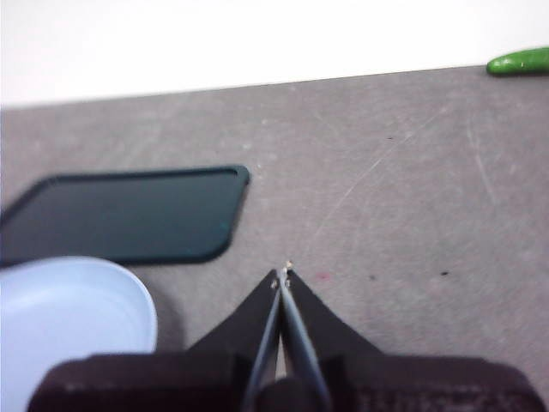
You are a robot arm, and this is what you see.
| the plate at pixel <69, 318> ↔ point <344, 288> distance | 0.21 m |
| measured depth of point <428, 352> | 0.24 m |
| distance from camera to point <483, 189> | 0.38 m |
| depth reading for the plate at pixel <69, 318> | 0.30 m |
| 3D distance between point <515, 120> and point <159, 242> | 0.46 m |
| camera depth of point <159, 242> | 0.35 m |
